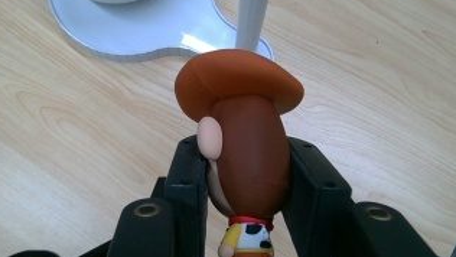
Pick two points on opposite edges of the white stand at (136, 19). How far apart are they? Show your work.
Real size ≈ 16.5 cm
Edges: (57, 19), (224, 19)
Size in pixels = 224 − 57 = 167 px
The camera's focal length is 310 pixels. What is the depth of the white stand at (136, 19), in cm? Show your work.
Distance = focal length × real size / size in pixels = 310 × 16.5 / 167 = 30.6 cm
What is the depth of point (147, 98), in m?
0.307
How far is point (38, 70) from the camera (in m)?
0.311
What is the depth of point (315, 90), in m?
0.312
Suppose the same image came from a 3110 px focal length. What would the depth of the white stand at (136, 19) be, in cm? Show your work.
Distance = focal length × real size / size in pixels = 3110 × 16.5 / 167 = 307.3 cm
